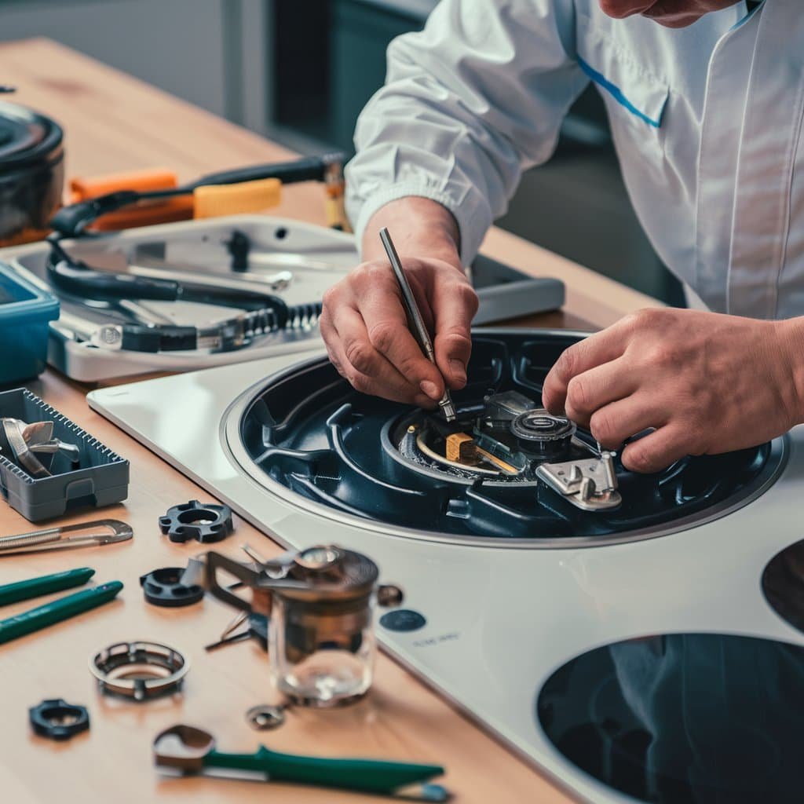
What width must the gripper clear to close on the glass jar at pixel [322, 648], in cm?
Approx. 5.4 centimeters.
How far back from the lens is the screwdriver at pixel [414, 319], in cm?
Approx. 108.5 centimeters.
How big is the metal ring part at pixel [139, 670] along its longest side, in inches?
Approx. 1.7 inches.
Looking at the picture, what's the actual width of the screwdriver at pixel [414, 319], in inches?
Approx. 0.3 inches.
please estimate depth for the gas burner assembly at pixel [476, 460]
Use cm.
Approx. 104.0 centimeters.
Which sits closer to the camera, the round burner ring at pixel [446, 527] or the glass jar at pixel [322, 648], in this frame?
The glass jar.
